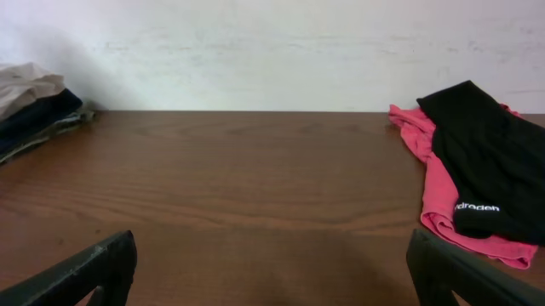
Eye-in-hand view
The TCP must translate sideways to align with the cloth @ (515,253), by 241 mm right.
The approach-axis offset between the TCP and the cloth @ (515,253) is 134 mm.
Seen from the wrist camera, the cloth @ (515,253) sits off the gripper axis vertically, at 132 mm down.
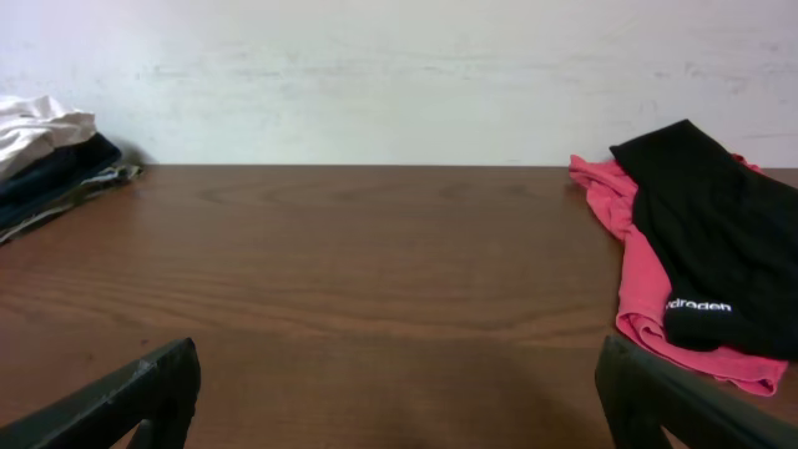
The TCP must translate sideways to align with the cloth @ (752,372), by 240 mm right.
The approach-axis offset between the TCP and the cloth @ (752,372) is 134 mm.
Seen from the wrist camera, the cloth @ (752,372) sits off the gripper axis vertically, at 133 mm down.
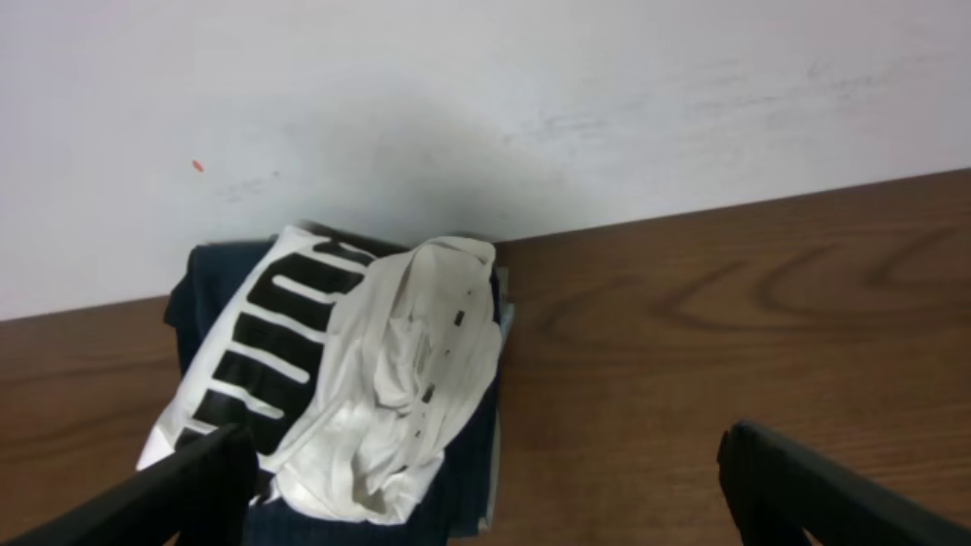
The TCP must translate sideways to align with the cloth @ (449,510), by 28 mm left.
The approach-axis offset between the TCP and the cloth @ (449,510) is 171 mm.
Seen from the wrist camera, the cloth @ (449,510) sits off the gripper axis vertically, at 236 mm down.
